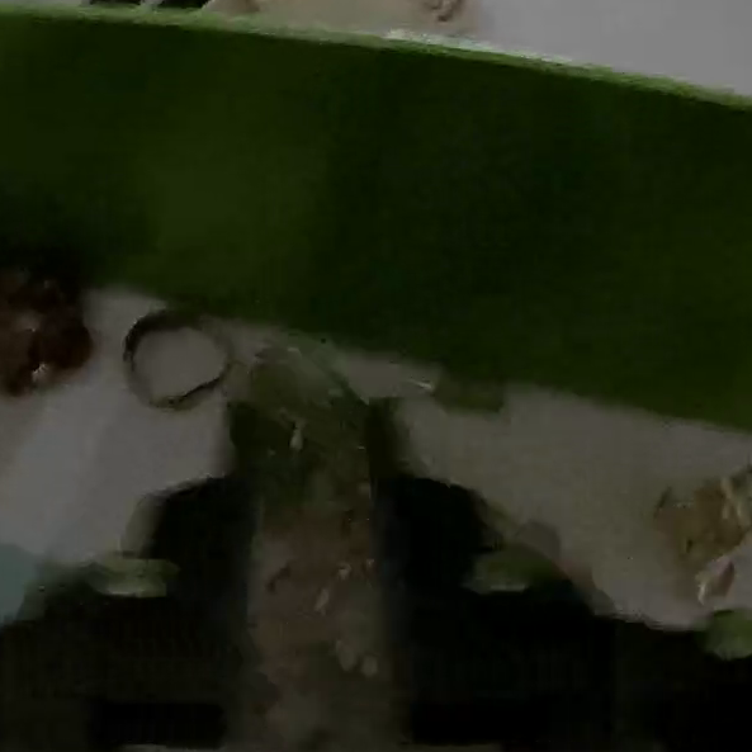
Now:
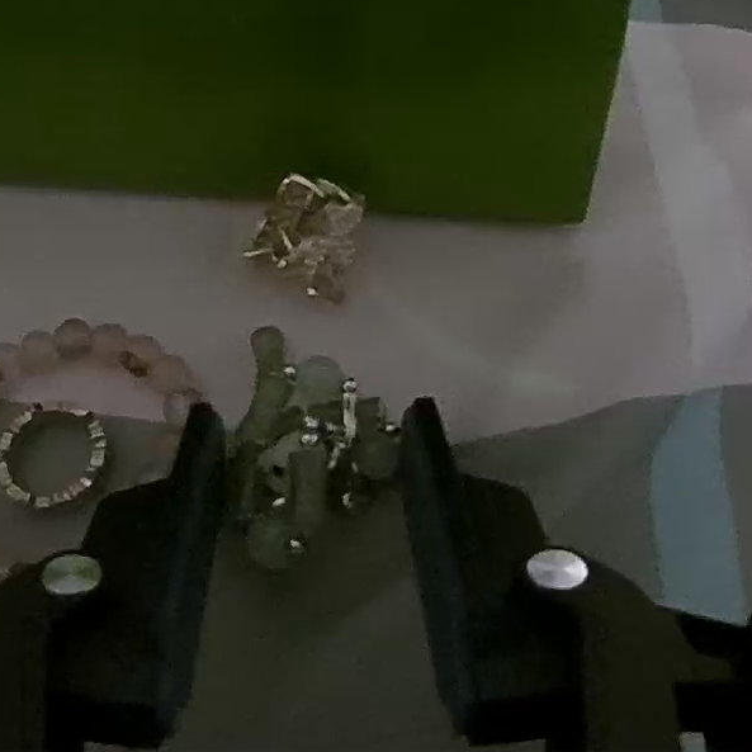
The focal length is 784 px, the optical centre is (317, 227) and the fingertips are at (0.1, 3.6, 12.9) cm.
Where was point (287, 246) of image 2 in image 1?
[729, 536]
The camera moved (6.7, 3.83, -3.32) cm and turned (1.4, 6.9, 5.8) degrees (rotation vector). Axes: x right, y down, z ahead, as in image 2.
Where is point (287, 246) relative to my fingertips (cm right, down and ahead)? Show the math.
In image 1: (729, 536)
Lens distortion: too large to triangulate
Depth by eye ≈ 15.4 cm
Right of the camera = (x - centre x) * depth / focal length = (287 - 317) * 15.4 / 784 = -0.6 cm
Down from the camera = (y - centre y) * depth / focal length = (246 - 227) * 15.4 / 784 = 0.4 cm
From the fingertips = (right, down, depth) - fingertips = (-0.6, 0.4, 15.4) - (0.1, 3.6, 12.9) = (-0.7, -3.2, 2.5) cm
Between the fingers? no
